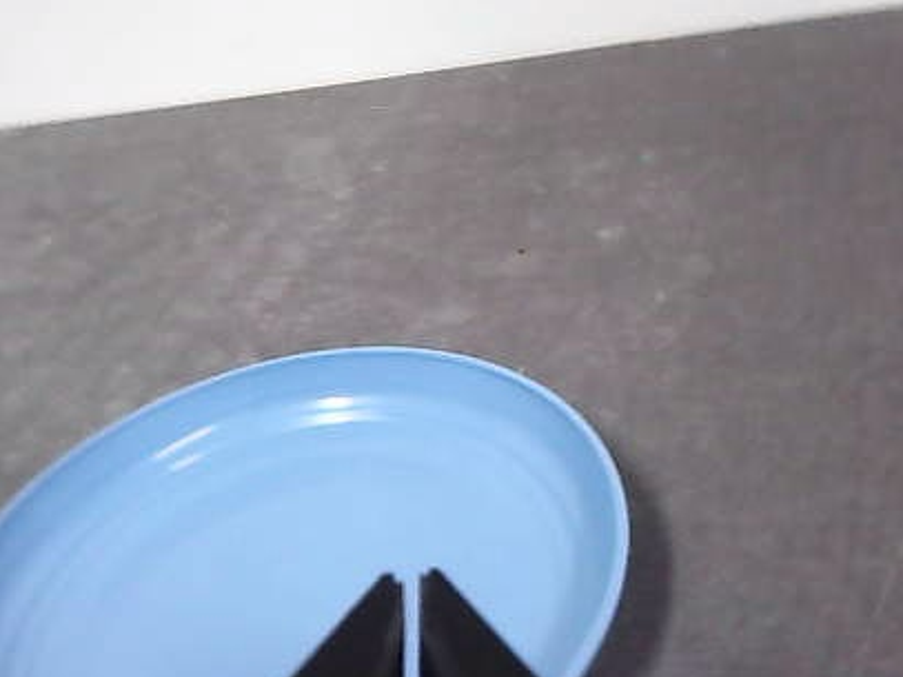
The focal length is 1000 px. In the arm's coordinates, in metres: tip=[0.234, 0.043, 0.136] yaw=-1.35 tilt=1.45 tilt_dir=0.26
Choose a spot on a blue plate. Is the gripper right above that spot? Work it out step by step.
Blue plate: pixel (189, 593)
Going straight down, the gripper lands: below the picture
Offset right in the picture ≈ -0.097 m
Offset up in the picture ≈ 0.142 m
Picture right, in the arm's axes = (cos(yaw), sin(yaw)) = (cos(-1.35), sin(-1.35)) = (0.219, -0.976)
Picture up, in the arm's axes = (-sin(yaw), cos(yaw)) = (0.976, 0.219)
Move = offset right × picture right + offset up × picture up = -0.097 × (0.219, -0.976) + 0.142 × (0.976, 0.219) = (0.117, 0.126) m
Goal = tip + move = (0.234, 0.043) + (0.117, 0.126) = (0.351, 0.169) m
Length of the move = √(0.117² + 0.126²) = 0.172 m
Lined up (within 0.02 m)? 0.172 ≥ 0.02, so no
